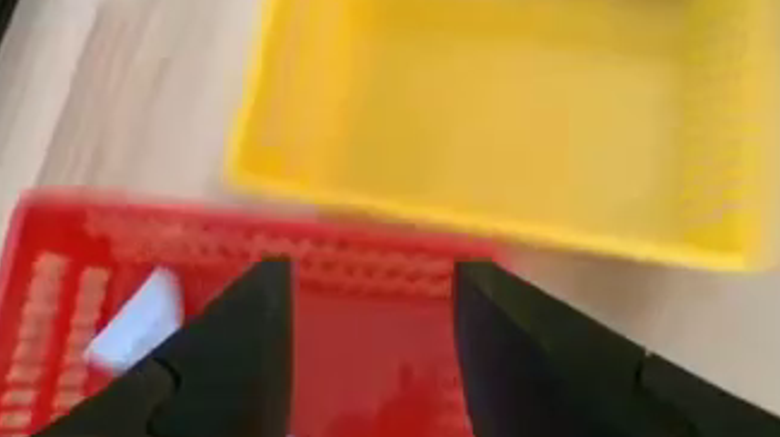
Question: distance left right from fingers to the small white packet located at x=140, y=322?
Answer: left: 6.8 cm

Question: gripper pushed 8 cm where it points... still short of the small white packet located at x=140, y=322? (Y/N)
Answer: Y

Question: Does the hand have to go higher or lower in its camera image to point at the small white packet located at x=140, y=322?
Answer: down

